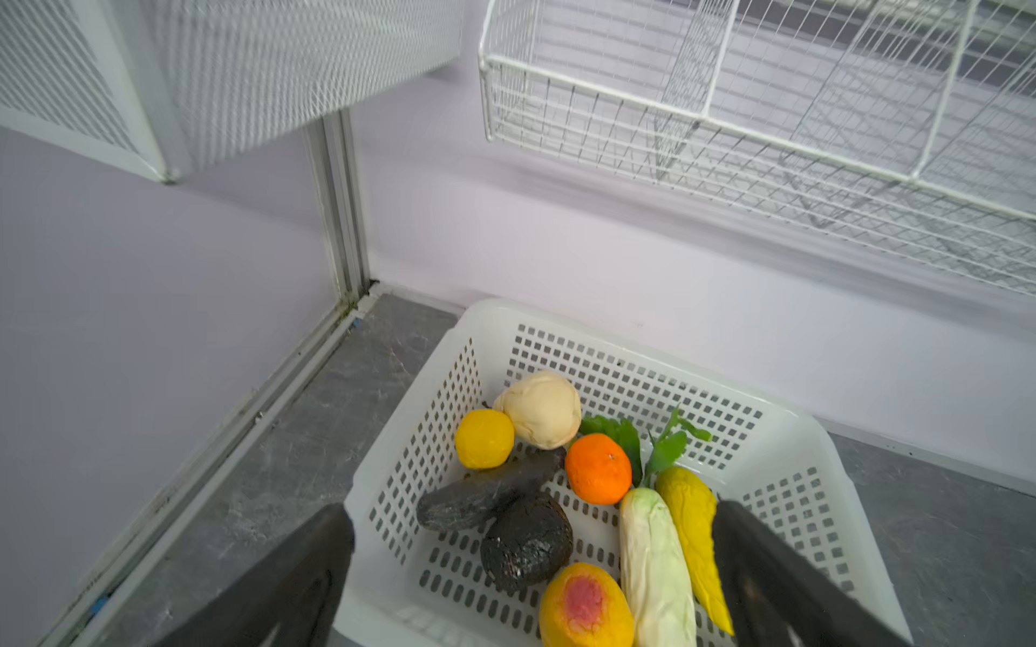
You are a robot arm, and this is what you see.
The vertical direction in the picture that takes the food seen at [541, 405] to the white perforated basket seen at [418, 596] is down.
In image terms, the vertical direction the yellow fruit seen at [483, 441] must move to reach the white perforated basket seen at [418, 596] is down.
